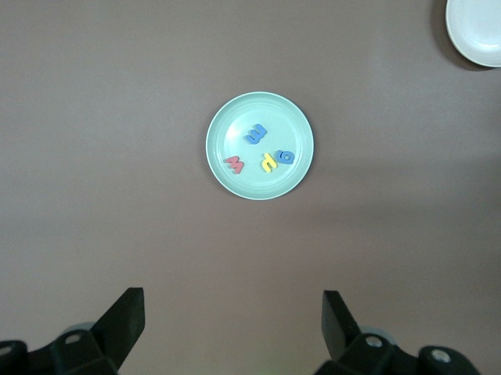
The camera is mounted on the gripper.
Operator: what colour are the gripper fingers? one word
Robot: Black
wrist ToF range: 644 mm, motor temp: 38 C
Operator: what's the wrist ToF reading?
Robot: The wrist ToF range reads 644 mm.
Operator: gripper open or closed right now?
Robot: The gripper is open, with its two fingers well apart.
Operator: What does the green plate at <227, 180> measure across?
Robot: 200 mm
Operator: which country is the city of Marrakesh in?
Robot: Marrakesh is in Morocco.
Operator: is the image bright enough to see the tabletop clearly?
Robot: Yes, the lighting is good enough to see the tabletop clearly.
